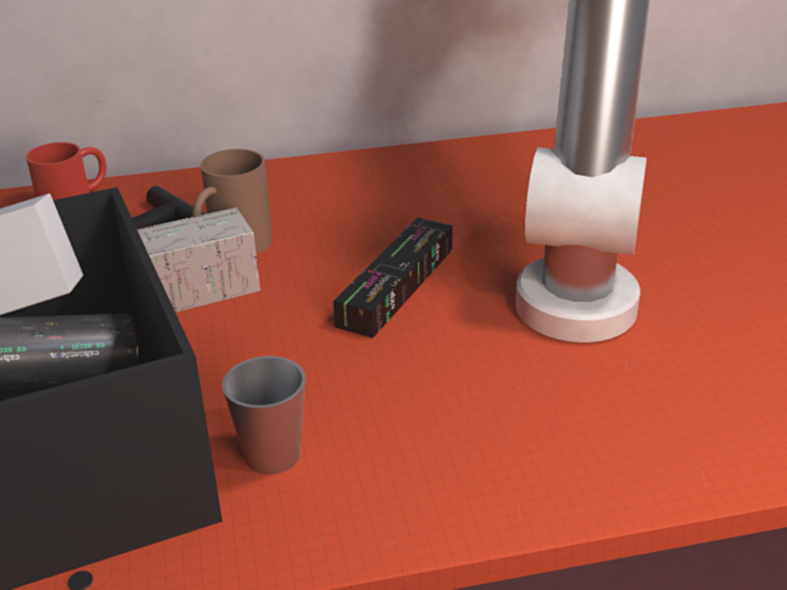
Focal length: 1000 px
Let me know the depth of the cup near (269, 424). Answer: 82.7cm.
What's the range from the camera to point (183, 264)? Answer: 105.5cm.
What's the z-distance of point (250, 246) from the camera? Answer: 107.8cm.
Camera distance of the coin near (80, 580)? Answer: 77.1cm.
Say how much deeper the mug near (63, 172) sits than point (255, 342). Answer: 18.5cm.
